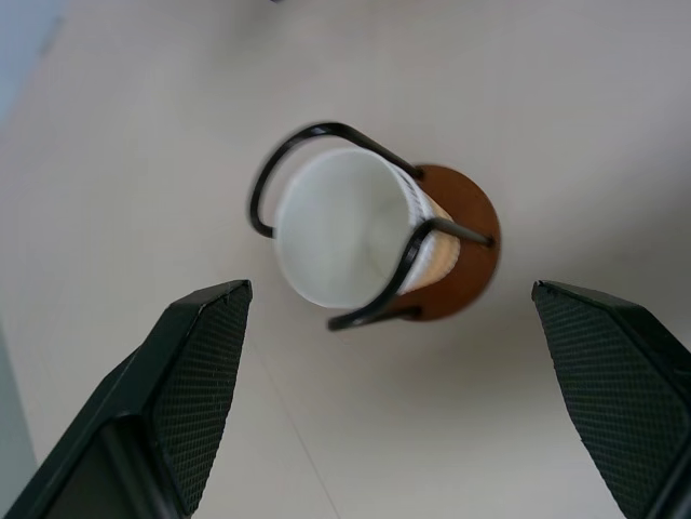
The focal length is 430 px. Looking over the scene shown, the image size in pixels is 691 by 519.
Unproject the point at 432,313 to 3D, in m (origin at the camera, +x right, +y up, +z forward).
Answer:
(0.055, -0.033, 0.270)

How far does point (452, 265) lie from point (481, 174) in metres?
0.06

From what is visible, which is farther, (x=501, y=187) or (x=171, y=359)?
(x=501, y=187)

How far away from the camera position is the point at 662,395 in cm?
6.3

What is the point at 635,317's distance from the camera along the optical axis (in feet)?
0.24

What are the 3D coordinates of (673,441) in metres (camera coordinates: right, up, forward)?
(0.048, -0.026, 0.061)

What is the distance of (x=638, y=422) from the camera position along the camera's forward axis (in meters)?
0.07

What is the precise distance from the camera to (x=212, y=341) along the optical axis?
0.254 feet

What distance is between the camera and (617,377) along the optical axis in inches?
2.89

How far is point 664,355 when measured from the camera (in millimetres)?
66

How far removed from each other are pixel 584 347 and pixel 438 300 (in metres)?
0.18

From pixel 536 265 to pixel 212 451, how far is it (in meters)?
0.22

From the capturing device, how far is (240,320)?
96mm

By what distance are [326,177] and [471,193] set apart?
98 mm

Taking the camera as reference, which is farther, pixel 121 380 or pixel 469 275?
pixel 469 275

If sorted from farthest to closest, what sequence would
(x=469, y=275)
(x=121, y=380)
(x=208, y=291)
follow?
(x=469, y=275) → (x=208, y=291) → (x=121, y=380)

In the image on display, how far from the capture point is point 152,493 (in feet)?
0.20

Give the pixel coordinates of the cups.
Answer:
(340, 228)
